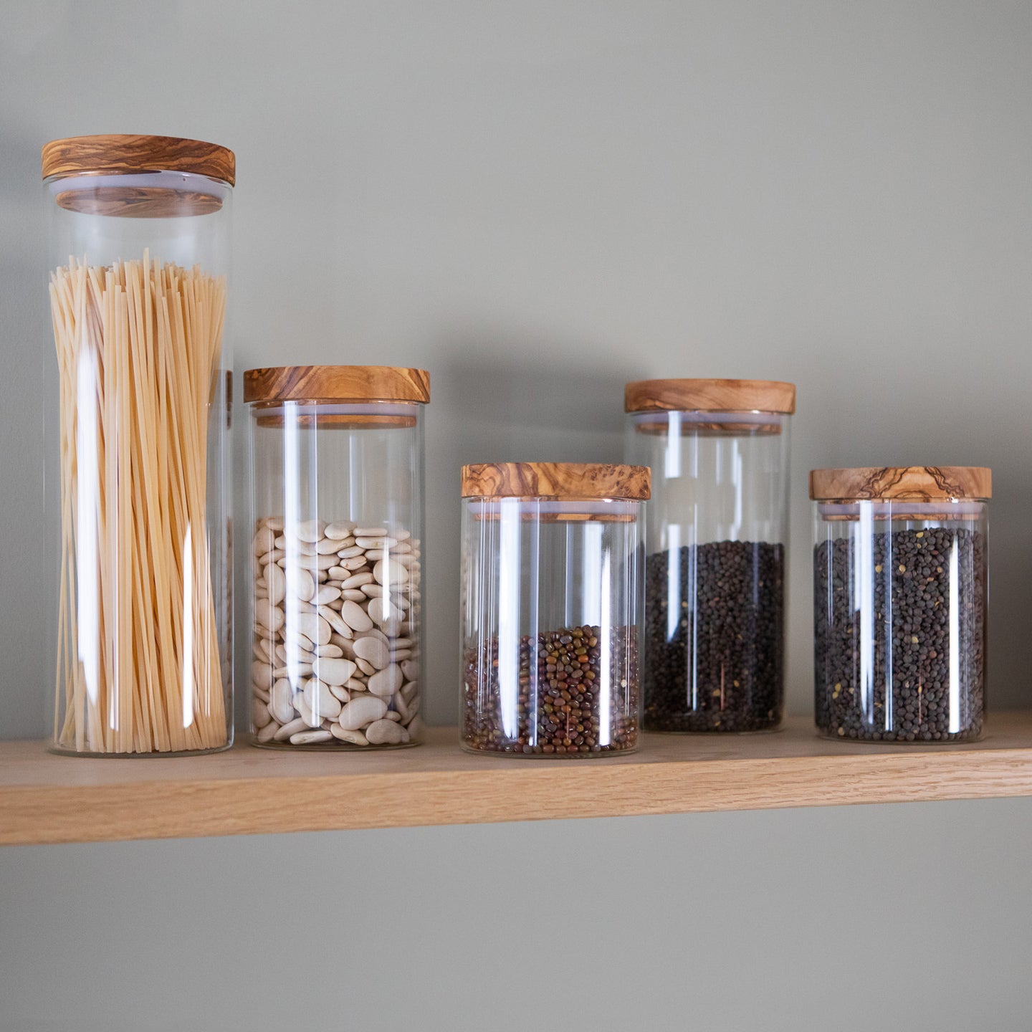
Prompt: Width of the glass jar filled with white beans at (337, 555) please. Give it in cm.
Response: 9.2

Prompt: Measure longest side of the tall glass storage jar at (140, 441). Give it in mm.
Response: 318

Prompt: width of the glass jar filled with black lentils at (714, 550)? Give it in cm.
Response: 8.0

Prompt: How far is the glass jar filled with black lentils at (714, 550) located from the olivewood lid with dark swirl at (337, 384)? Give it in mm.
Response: 245

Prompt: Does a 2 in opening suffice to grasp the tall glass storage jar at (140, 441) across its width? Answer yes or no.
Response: No

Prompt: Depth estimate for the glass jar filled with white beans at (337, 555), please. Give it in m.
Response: 0.950

